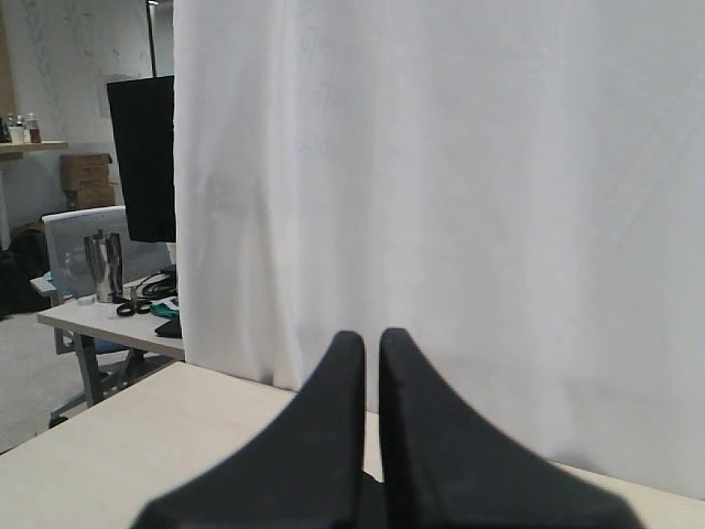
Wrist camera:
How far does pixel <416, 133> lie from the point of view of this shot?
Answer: Approximately 73.2 cm.
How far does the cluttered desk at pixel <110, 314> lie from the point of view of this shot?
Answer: Approximately 136.8 cm.
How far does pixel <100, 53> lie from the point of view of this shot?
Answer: Approximately 503.5 cm.
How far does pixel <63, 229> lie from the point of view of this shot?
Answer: Approximately 250.7 cm.
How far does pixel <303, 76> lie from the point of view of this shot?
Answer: Approximately 80.4 cm.
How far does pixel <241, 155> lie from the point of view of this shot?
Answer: Approximately 87.0 cm.
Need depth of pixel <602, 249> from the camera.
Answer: Approximately 64.6 cm.
